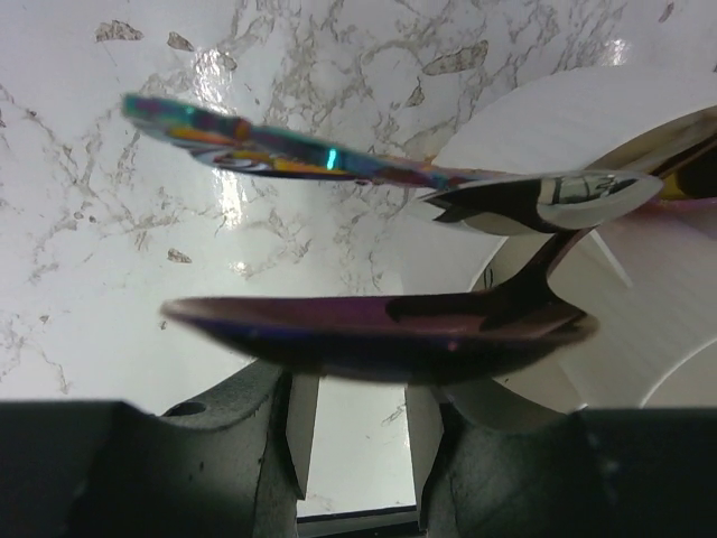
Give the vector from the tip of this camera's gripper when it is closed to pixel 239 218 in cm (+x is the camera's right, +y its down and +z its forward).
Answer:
(-5.5, -4.2, 4.8)

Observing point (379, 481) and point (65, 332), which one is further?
point (379, 481)

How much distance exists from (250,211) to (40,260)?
0.098 meters

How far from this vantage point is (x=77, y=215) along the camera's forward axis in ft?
0.616

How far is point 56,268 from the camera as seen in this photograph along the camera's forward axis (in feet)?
0.653

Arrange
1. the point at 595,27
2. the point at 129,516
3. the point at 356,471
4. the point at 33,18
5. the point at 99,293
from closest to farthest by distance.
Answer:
1. the point at 129,516
2. the point at 33,18
3. the point at 595,27
4. the point at 99,293
5. the point at 356,471

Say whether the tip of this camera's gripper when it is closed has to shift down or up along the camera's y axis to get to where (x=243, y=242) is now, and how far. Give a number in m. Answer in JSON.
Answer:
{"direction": "up", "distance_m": 0.031}

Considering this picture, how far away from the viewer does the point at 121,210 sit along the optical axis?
18.9cm

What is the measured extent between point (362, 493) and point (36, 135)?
0.931 feet

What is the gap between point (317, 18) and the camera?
0.531ft

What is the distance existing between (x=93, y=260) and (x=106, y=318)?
33 mm

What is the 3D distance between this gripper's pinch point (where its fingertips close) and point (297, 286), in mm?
77

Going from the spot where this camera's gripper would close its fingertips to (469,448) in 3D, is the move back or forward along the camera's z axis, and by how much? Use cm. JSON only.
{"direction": "back", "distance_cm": 9.2}

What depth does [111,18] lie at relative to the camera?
154 mm

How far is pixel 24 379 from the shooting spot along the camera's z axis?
228mm

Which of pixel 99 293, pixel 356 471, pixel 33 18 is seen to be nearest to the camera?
pixel 33 18

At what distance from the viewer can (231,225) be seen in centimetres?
19.9

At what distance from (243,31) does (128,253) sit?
0.359 feet

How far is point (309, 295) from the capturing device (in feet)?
0.728

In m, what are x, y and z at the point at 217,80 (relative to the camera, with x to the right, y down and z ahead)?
(-0.057, -0.073, 0.168)

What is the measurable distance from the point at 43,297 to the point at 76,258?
2.9 cm

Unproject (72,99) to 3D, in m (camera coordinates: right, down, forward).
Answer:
(-0.112, -0.065, 0.166)

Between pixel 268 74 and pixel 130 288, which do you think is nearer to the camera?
pixel 268 74

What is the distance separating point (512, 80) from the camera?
181 mm

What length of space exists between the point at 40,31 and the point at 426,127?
0.146m

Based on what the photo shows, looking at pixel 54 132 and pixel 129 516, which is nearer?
pixel 129 516

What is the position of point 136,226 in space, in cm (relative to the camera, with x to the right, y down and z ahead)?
(-10.1, -1.9, 19.4)
